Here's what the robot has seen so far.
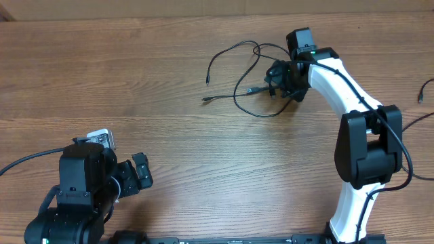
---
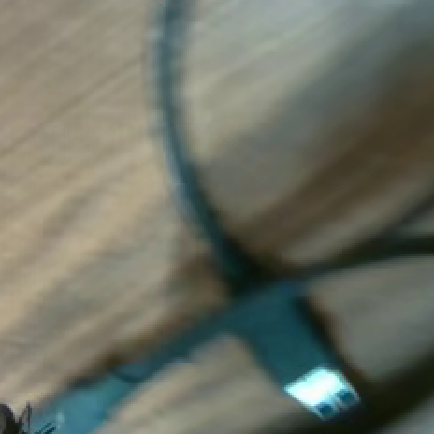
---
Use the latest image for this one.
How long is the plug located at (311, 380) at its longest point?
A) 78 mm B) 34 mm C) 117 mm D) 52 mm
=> B
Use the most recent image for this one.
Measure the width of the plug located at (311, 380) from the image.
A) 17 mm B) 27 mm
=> A
